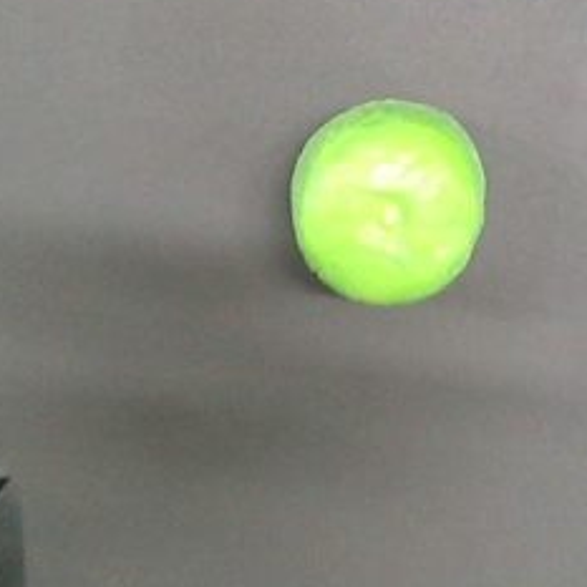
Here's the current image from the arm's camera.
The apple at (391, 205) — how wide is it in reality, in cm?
6.7 cm.
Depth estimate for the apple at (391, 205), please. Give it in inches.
12.8 in.
